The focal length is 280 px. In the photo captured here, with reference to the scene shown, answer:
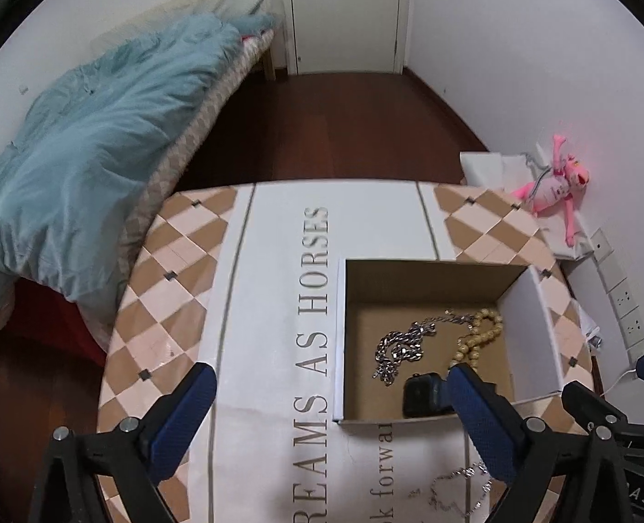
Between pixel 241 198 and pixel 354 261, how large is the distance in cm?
22.2

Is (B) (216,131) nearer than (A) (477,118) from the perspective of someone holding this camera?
No

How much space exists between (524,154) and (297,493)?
1151 millimetres

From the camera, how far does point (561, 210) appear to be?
0.64 meters

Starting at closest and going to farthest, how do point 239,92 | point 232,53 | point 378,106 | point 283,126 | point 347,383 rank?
point 347,383 < point 232,53 < point 283,126 < point 378,106 < point 239,92

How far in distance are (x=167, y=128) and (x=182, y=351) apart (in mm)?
428

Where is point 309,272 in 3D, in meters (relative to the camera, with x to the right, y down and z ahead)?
(-0.013, 0.012, 0.297)

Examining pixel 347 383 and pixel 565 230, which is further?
pixel 565 230

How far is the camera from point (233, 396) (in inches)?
8.81

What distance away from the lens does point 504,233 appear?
1.061ft

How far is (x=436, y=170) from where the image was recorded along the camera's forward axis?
1.13m

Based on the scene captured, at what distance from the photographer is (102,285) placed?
0.28 meters

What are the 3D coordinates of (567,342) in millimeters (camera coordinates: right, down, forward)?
(291, 89, 228)

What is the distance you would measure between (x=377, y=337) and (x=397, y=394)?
5.7 centimetres

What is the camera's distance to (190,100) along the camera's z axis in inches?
20.37

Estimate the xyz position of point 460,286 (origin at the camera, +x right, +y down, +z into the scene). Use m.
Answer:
(0.128, 0.021, 0.240)

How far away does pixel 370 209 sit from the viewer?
1.145 feet

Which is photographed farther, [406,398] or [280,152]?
[280,152]

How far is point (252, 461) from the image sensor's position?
18.9cm

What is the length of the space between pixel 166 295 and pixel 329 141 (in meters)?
1.17

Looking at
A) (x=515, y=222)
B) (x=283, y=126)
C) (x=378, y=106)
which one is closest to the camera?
(x=515, y=222)

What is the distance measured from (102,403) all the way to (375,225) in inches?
15.11

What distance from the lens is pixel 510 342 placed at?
0.749 feet
